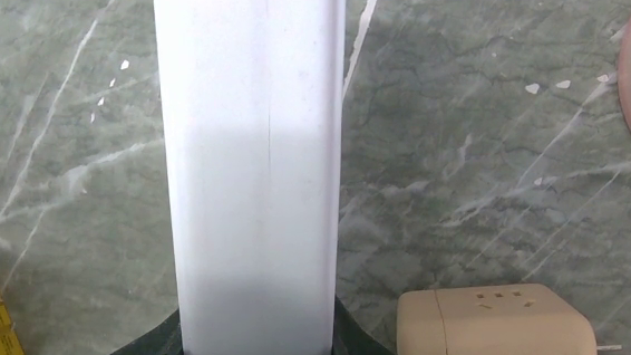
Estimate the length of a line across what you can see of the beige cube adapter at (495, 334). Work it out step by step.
Actual size ≈ 5.7 cm
Edges: (396, 338), (593, 332)
Size in pixels = √((593 - 396)² + (338 - 332)²) = 197 px
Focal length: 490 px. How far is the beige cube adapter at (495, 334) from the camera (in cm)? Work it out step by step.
Depth = focal length × actual size / size in pixels = 490 × 5.7 / 197 = 14.2 cm
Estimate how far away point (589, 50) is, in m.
0.178
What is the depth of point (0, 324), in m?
0.247
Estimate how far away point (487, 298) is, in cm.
17.4
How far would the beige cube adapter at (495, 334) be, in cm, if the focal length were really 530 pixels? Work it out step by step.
Depth = focal length × actual size / size in pixels = 530 × 5.7 / 197 = 15.3 cm
